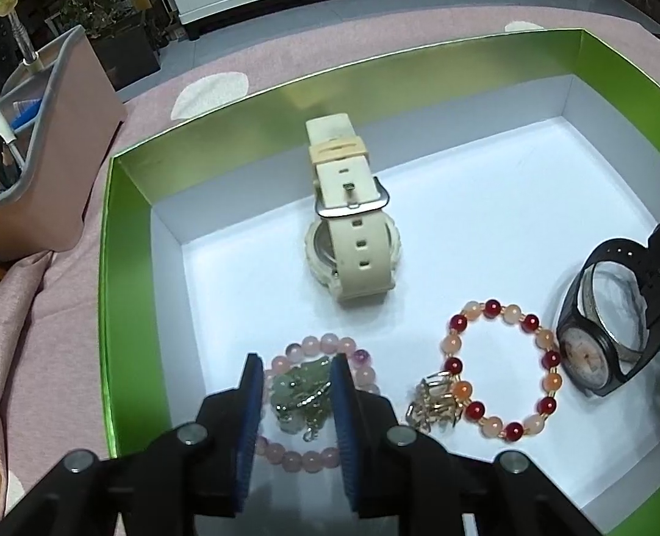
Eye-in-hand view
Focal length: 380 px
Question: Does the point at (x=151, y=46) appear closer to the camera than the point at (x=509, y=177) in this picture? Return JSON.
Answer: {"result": false}

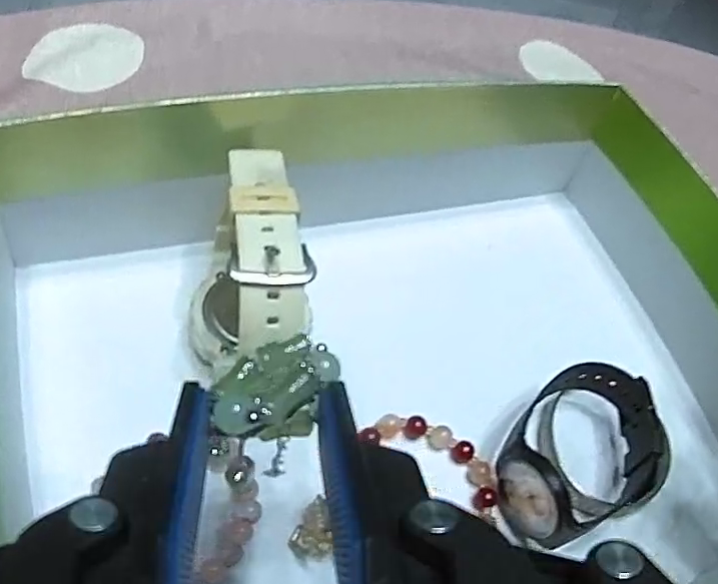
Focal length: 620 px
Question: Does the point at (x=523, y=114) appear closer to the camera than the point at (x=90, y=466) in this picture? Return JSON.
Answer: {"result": false}

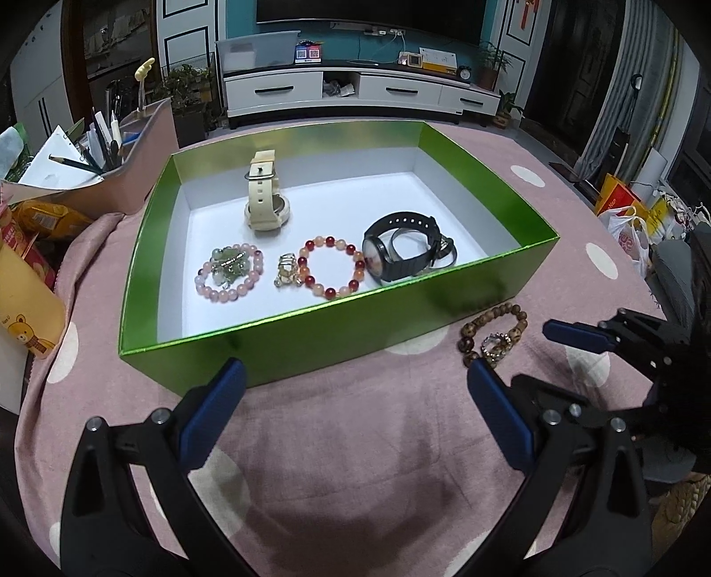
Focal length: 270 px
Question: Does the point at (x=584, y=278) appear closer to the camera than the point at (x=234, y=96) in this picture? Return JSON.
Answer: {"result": true}

